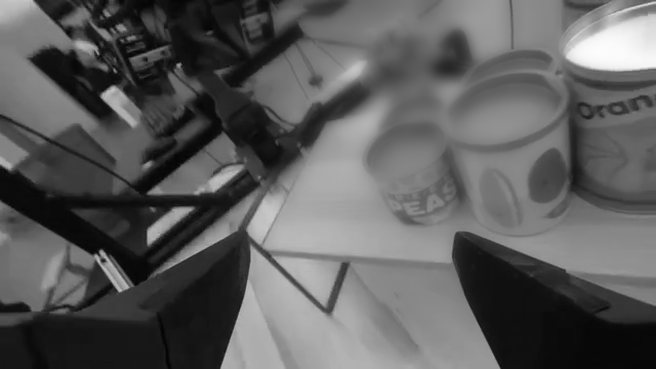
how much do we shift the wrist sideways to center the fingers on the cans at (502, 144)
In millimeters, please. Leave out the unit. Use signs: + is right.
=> 81
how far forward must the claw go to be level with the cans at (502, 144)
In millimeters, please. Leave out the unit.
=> 72
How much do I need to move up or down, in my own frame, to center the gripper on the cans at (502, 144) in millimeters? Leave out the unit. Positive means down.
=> -16
